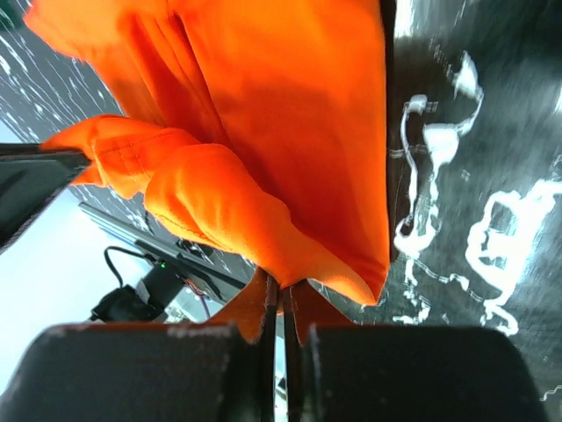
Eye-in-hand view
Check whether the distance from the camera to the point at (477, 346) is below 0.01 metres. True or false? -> False.
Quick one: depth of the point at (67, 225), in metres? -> ~0.744 metres.
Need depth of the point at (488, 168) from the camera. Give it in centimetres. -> ~13.6 centimetres.
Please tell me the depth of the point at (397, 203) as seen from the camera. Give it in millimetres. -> ~181 millimetres.
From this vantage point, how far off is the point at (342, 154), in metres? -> ~0.167 metres.
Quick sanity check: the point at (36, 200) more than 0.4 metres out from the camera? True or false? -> False.
